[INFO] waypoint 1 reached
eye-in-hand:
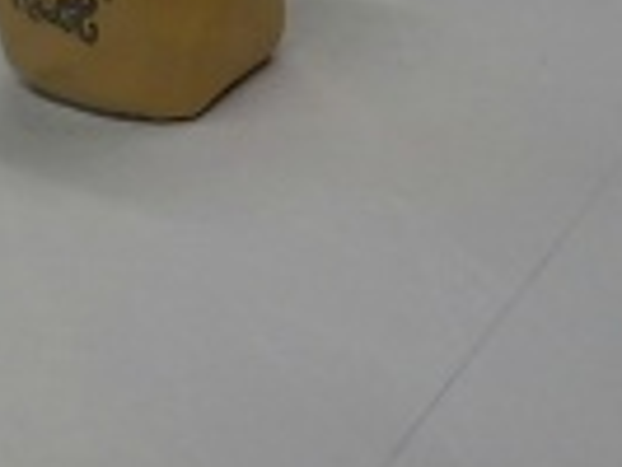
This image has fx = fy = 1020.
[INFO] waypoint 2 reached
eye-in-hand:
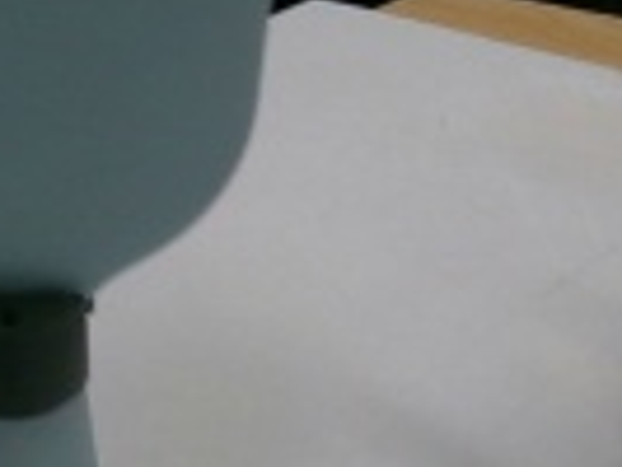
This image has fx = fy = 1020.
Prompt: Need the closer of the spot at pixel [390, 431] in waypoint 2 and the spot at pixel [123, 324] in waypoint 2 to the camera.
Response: the spot at pixel [390, 431] in waypoint 2

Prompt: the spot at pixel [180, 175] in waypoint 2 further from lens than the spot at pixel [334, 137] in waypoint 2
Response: nope

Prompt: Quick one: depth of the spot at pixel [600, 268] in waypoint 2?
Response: 34.2 cm

